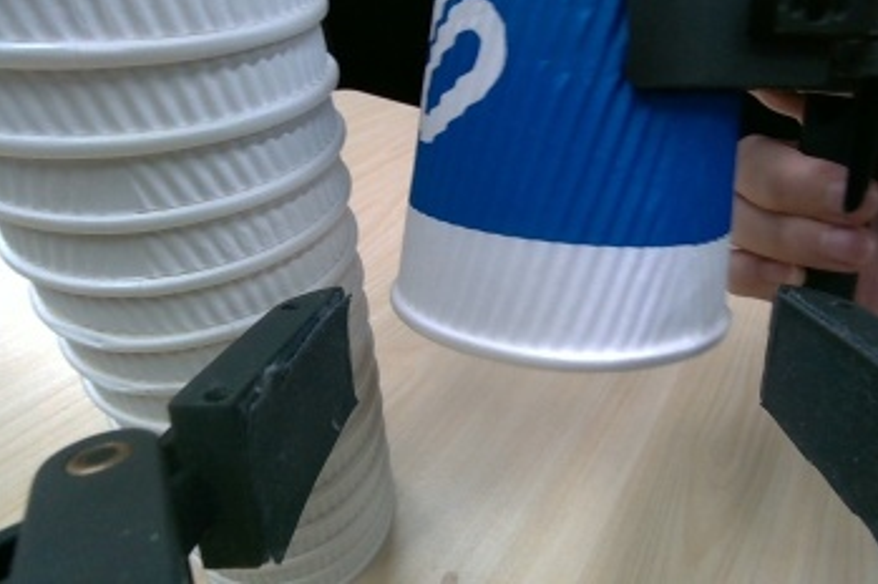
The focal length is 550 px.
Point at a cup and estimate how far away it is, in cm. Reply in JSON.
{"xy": [562, 275], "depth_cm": 9.7}
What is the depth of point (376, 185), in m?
0.463
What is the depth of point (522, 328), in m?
0.099
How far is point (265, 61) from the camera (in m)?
0.103
